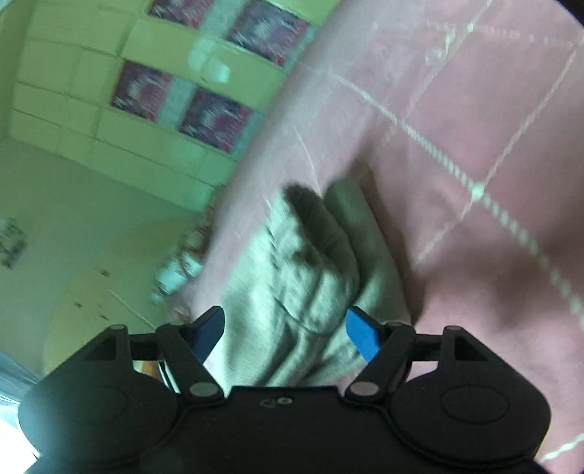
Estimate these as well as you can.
Given pixel 186,298 and pixel 454,314, the farther one from the lens is pixel 186,298.
Pixel 73,258 has a depth from the camera of 125 centimetres.
The camera is separated from pixel 399,72 by 26 centimetres.
